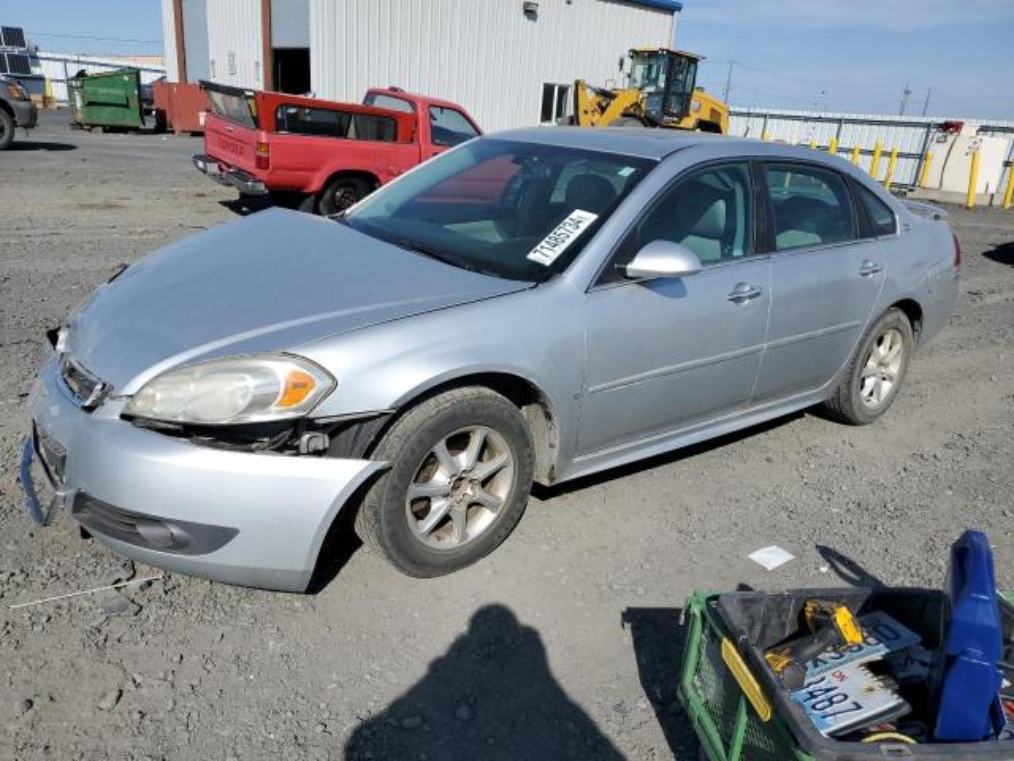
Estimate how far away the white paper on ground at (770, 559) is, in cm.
331.0
